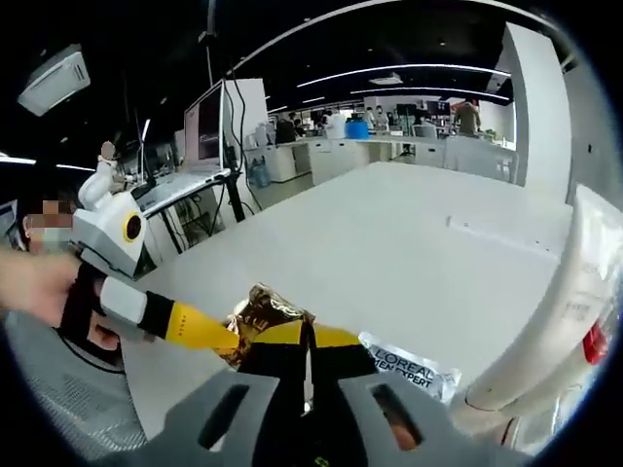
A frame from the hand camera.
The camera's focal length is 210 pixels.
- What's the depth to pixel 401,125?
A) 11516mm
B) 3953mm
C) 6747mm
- B) 3953mm
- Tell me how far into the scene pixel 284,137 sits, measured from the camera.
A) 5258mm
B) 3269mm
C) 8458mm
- B) 3269mm
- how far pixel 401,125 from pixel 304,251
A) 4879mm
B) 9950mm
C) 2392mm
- A) 4879mm
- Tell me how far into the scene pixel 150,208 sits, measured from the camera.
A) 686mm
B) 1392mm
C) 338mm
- C) 338mm
